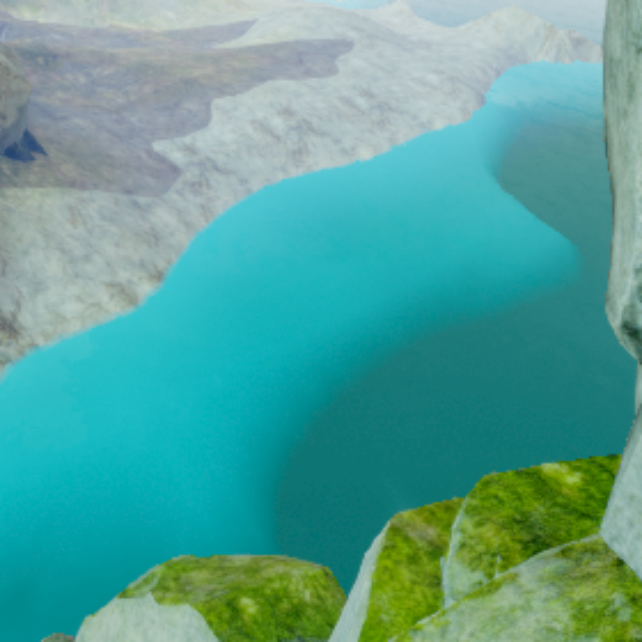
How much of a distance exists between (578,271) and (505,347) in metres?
7.23

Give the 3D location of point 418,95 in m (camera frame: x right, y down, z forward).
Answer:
(6.30, -15.73, 52.46)

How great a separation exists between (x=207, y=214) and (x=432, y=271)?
39.4 feet

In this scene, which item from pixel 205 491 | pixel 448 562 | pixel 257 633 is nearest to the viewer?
pixel 448 562

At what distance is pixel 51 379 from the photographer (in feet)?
88.7

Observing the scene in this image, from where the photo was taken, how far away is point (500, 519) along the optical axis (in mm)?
4619

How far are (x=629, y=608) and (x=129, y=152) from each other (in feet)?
124

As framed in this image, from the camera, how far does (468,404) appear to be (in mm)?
39932

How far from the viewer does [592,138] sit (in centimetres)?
6566

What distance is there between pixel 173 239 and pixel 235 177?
7.42m

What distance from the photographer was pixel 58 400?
2634 cm

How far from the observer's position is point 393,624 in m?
5.56

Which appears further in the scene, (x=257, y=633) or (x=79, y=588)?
(x=79, y=588)

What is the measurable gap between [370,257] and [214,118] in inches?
517

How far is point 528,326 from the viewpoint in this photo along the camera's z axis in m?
41.9

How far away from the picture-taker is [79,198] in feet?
107

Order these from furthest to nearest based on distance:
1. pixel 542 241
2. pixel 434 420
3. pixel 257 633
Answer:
pixel 542 241 > pixel 434 420 > pixel 257 633

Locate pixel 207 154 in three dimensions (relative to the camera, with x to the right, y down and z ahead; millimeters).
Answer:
(-6645, -9452, 40904)

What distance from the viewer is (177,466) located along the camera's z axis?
82.8 ft

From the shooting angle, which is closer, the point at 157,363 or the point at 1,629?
the point at 1,629

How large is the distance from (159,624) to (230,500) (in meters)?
16.2

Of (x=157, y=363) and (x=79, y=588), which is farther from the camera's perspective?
(x=157, y=363)

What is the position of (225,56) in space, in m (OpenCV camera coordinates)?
(-7.00, -18.76, 51.14)
